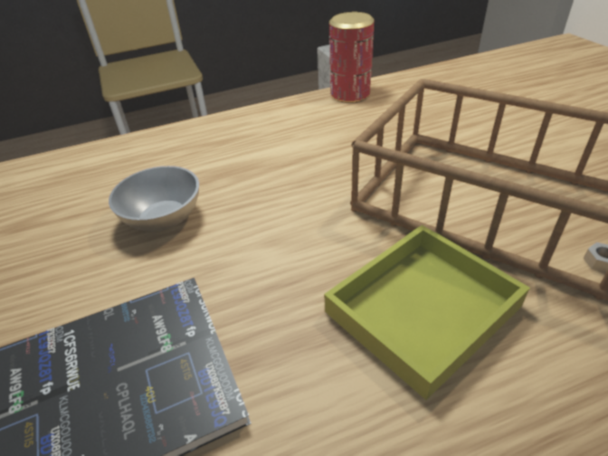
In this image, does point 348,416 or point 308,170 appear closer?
point 348,416

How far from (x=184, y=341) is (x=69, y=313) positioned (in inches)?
5.28

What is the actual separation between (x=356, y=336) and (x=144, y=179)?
0.32 m

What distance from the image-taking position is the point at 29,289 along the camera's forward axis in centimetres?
45.1

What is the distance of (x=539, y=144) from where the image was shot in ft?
1.74

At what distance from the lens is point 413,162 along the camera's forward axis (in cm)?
43.1

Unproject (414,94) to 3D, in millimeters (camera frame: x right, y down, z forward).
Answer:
(134, -162, 545)

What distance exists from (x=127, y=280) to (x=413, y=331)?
0.29 meters

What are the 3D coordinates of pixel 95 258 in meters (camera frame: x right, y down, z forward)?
(-0.229, 0.033, 0.481)

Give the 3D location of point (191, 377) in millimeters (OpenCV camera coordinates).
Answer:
(-90, 119, 352)

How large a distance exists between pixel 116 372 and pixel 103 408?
31 millimetres

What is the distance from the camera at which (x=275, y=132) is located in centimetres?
66.9

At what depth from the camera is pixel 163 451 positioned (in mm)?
309

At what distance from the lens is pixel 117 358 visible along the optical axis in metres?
0.37

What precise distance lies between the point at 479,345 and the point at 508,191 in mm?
135

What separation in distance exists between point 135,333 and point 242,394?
0.366 ft

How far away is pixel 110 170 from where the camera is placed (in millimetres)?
614

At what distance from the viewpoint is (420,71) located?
806 millimetres

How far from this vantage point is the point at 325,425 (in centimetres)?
33.3
